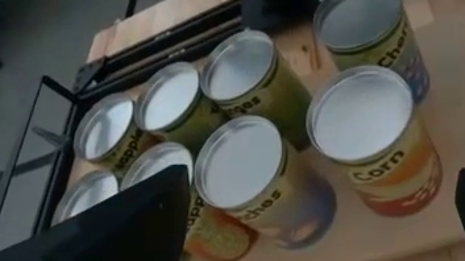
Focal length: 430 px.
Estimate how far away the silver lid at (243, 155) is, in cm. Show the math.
Physical span: about 6.8 cm
Opposite edges: (202, 197), (274, 125)
Span in the image = sqrt((274 - 202)^2 + (197 - 125)^2) = 102 px
Distance = focal length * physical span / span in the image = 430 * 6.8 / 102 = 28.7 cm
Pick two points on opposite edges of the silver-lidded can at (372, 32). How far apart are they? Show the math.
Physical span: about 8.7 cm
Opposite edges: (317, 8), (419, 53)
Span in the image = sqrt((419 - 317)^2 + (53 - 8)^2) = 111 px
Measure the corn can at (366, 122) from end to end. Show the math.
Physical span: about 11.1 cm
Opposite edges: (331, 82), (432, 197)
Span in the image = sqrt((432 - 331)^2 + (197 - 82)^2) = 153 px
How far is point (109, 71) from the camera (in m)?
0.686
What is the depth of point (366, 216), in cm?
32.8
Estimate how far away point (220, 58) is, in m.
0.348
